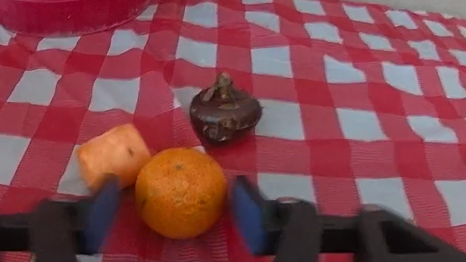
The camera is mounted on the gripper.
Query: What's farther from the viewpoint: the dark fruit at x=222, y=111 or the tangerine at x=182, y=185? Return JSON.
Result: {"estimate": "dark fruit"}
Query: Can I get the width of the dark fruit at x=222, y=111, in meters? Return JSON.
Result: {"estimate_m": 0.03}
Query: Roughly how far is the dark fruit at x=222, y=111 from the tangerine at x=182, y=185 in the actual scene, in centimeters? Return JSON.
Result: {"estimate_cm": 6}
